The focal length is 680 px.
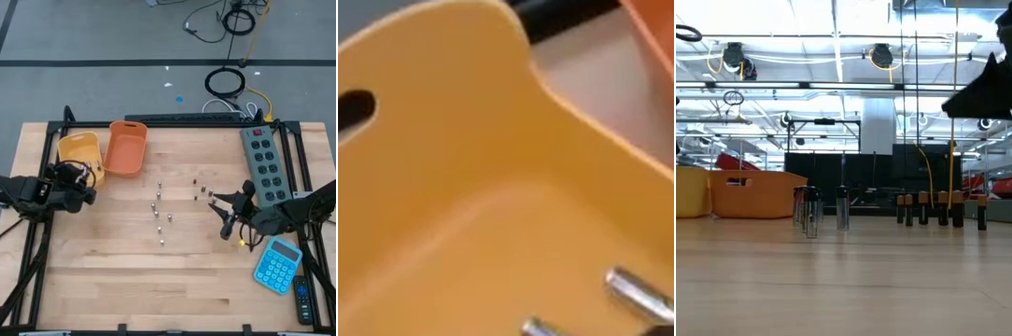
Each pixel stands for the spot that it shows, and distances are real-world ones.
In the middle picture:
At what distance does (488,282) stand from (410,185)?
44 millimetres

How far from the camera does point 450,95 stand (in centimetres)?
25.1

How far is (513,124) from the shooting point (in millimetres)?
262

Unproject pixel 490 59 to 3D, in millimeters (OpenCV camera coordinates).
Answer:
(-4, -36, 246)

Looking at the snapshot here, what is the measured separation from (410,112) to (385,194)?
0.101 ft

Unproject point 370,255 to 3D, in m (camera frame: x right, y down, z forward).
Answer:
(-0.046, 0.032, 0.262)

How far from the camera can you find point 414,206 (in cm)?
26.6

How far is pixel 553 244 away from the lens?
258 millimetres

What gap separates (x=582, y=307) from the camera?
23.6 centimetres

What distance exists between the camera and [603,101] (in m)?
0.306

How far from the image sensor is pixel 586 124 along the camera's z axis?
0.231 meters

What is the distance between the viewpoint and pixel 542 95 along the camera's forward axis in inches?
9.71

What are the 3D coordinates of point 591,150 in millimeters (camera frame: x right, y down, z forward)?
(30, -6, 238)

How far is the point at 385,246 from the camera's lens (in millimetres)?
265
